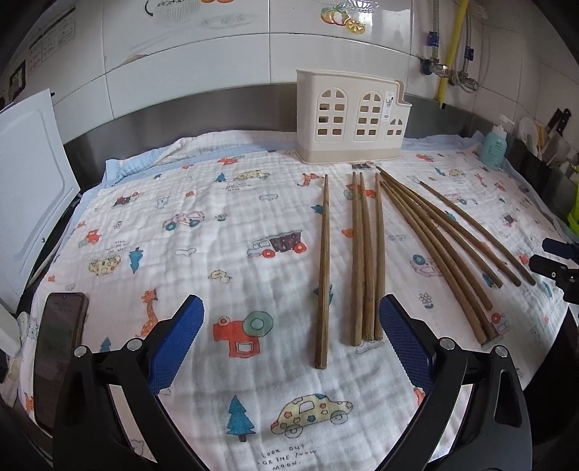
far object the cream utensil holder at pixel <349, 116> vs the cartoon-print cloth at pixel <224, 231>	cream utensil holder
the surface at <272, 221> depth estimate (cm)	23
camera range to the surface at <368, 180> (cm)	29
the single chopstick at pixel <324, 267> vs the surface at <313, 126> nearer	single chopstick at pixel <324, 267>
depth of the surface at <109, 309> (cm)	14
camera-nearest of the surface at <436, 252> and the surface at <275, 176>	surface at <436, 252>
